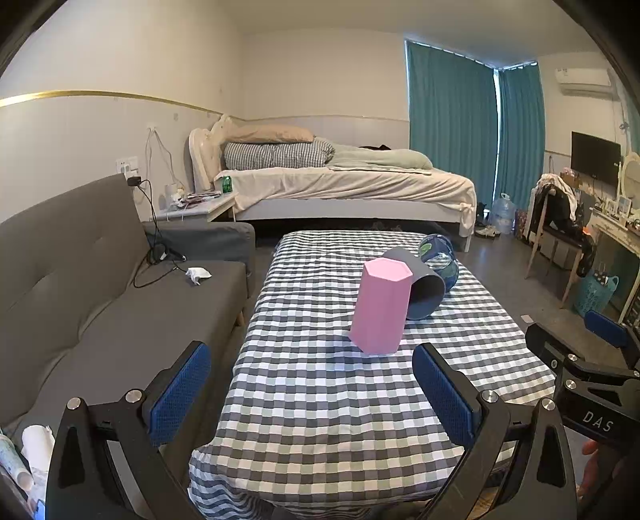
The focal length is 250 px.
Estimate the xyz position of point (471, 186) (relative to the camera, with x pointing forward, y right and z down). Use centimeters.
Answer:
(148.6, 121.7, -66.4)

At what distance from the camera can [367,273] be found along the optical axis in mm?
239

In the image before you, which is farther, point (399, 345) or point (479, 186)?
point (479, 186)

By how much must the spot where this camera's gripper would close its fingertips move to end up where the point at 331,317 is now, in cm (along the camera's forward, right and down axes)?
(19.2, 2.7, 2.3)

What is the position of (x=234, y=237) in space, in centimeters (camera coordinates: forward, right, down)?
(95.0, -30.8, -14.5)

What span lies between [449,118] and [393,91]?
860 mm

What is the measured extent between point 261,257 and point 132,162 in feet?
3.301

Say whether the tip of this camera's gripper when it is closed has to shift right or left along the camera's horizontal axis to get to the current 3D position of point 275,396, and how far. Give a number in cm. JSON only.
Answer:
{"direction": "left", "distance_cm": 3.4}

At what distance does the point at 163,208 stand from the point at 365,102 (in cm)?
270.5

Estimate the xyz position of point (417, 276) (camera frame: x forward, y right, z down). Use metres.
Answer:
(0.285, 0.132, 0.003)

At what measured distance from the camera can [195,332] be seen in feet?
1.942

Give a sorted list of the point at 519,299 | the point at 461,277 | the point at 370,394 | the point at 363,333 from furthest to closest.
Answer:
the point at 519,299 > the point at 461,277 > the point at 363,333 > the point at 370,394

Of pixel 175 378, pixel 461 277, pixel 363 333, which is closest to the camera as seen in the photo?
pixel 175 378

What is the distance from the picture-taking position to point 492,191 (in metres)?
2.892

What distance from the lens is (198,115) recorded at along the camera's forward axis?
4.903 ft

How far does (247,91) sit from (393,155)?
2090 millimetres

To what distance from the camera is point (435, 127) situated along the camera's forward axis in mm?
2575

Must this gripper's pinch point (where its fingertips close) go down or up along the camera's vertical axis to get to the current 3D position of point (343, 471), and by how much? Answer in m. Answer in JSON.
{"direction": "down", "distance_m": 0.119}

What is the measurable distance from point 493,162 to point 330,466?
13.621 feet

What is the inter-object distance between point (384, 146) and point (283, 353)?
3.062 m

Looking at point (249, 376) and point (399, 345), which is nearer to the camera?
point (249, 376)

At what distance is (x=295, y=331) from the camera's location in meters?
0.300

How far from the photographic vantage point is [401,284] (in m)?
0.228

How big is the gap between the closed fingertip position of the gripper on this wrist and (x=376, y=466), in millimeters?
130

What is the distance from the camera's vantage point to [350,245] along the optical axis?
0.549 meters

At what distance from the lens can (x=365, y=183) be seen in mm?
1564
